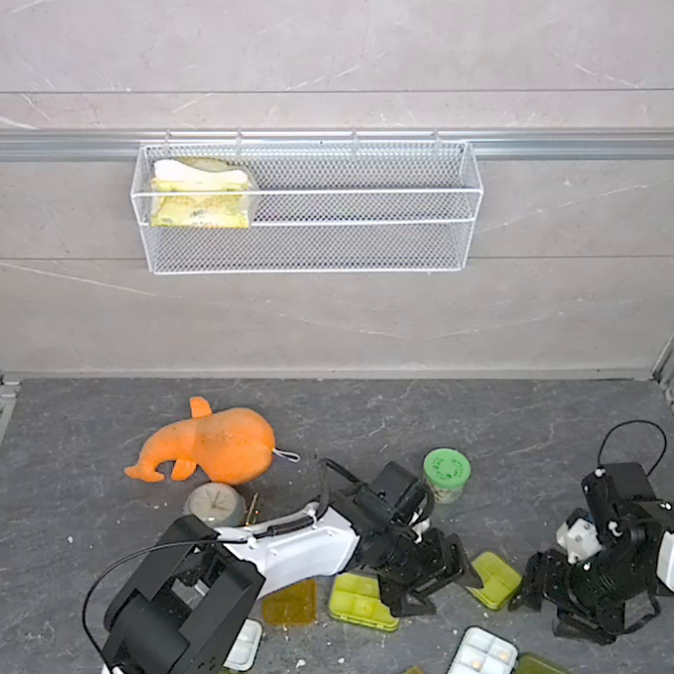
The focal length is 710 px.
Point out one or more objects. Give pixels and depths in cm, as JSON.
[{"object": "orange whale toy", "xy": [232, 445], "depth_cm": 103.7}, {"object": "green lidded jar", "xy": [445, 472], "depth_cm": 104.0}]
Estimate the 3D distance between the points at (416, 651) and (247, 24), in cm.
79.5
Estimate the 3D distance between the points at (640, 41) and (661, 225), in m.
0.28
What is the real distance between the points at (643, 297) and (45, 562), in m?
1.01
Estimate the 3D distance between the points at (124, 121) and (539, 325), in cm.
71.9
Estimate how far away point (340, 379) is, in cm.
122.7
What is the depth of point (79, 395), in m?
1.22
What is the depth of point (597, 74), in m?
0.88
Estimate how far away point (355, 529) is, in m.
0.72
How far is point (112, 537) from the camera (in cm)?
103.5
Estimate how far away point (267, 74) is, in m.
0.88
